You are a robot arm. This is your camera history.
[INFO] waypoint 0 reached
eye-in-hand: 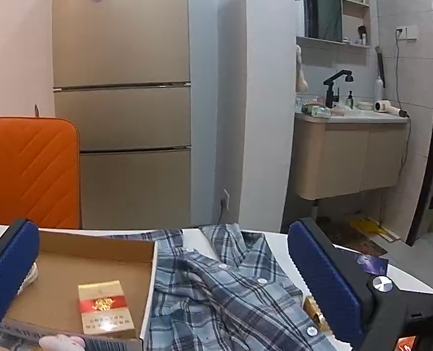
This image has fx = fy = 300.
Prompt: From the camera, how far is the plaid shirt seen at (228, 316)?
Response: 13 inches

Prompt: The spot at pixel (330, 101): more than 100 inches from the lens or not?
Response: No

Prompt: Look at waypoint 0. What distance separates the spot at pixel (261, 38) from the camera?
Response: 45 inches

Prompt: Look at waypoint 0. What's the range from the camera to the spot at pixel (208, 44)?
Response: 61 inches

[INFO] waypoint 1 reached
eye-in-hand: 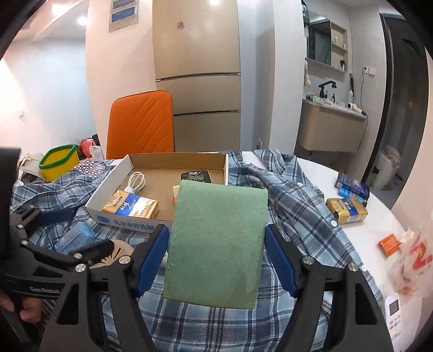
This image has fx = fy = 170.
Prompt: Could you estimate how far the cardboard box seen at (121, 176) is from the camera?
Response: 13 inches

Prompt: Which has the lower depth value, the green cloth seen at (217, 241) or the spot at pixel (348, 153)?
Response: The green cloth seen at (217, 241)

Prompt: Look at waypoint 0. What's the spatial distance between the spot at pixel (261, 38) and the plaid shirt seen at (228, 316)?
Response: 44 inches

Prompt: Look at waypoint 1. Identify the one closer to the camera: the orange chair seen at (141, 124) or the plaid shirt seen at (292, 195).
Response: The plaid shirt

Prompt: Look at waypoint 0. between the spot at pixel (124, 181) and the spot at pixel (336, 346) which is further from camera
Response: The spot at pixel (124, 181)

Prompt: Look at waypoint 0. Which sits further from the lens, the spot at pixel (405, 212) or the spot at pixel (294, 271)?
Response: The spot at pixel (405, 212)

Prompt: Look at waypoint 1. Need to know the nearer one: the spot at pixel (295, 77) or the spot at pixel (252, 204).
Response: The spot at pixel (252, 204)

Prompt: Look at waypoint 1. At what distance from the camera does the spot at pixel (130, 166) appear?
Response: 14 inches

